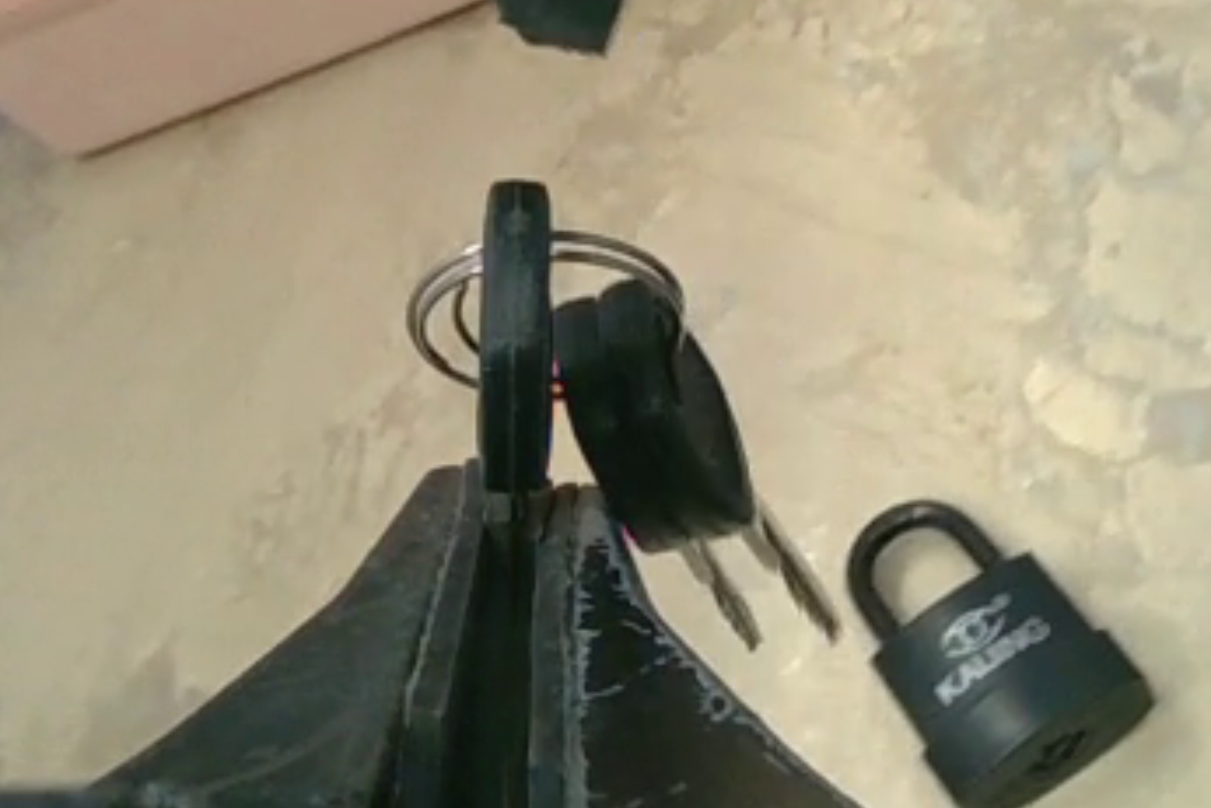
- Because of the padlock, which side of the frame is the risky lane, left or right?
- Right.
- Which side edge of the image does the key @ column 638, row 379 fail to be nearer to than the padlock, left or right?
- Right.
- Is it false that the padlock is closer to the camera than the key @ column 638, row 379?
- Yes.
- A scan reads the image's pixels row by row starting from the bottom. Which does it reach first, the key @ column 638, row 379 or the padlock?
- The padlock.
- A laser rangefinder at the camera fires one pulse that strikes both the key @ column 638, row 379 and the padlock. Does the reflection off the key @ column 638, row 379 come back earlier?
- Yes.
